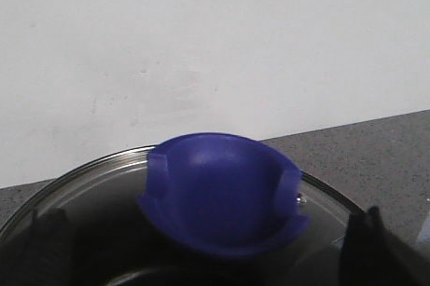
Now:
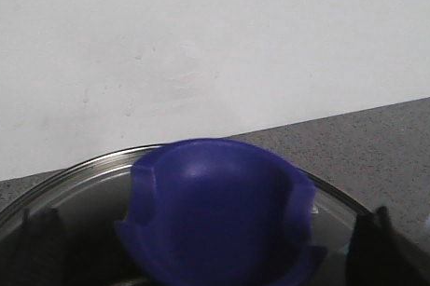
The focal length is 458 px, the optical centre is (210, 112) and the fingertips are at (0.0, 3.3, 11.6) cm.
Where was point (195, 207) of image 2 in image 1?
[200, 188]
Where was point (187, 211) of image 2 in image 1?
[193, 191]
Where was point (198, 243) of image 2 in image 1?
[203, 216]
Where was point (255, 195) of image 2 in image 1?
[251, 178]
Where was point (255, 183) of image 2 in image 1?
[251, 169]
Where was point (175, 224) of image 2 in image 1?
[184, 200]
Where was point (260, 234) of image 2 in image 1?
[255, 209]
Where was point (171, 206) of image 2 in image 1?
[180, 186]
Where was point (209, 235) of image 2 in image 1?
[212, 210]
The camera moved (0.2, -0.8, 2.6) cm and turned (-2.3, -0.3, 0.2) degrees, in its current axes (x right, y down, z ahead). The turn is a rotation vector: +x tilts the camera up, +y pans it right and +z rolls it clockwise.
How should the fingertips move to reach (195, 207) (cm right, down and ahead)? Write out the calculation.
In image 1: (200, 188)
Lens distortion: small
Without the rotation = (200, 188) rotated by (2.3, 0.3, -0.2) degrees = (203, 169)
Shift in y = 169 - 207 = -38 px
Pixels from centre = 169 - 112 = 57 px
Depth = (focal length * move down - pixels from centre * move ahead) / shift = (458 * (-0.8) - 57 * 2.6) / (-38) = (-366.4 - 148.2) / (-38) = -514.6 / (-38) = 13.5 cm
Right of the camera = (x - centre x) * depth / focal length = (195 - 210) * 13.5 / 458 = -0.4 cm
Down from the camera = (y - centre y) * depth / focal length = (207 - 112) * 13.5 / 458 = 2.8 cm
From the fingertips = (right, down, depth) - fingertips = (-0.4, 2.8, 13.5) - (0.0, 3.3, 11.6) = (-0.4, -0.5, 1.9) cm
Between the fingers? no
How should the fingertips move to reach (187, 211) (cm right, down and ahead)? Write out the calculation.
In image 1: (193, 191)
Lens distortion: small
Without the rotation = (193, 191) rotated by (2.3, 0.3, -0.2) degrees = (196, 172)
Shift in y = 172 - 211 = -39 px
Pixels from centre = 172 - 112 = 60 px
Depth = (focal length * move down - pixels from centre * move ahead) / shift = (458 * (-0.8) - 60 * 2.6) / (-39) = (-366.4 - 156) / (-39) = -522.4 / (-39) = 13.4 cm
Right of the camera = (x - centre x) * depth / focal length = (187 - 210) * 13.4 / 458 = -0.7 cm
Down from the camera = (y - centre y) * depth / focal length = (211 - 112) * 13.4 / 458 = 2.9 cm
From the fingertips = (right, down, depth) - fingertips = (-0.7, 2.9, 13.4) - (0.0, 3.3, 11.6) = (-0.7, -0.4, 1.8) cm
Between the fingers? no
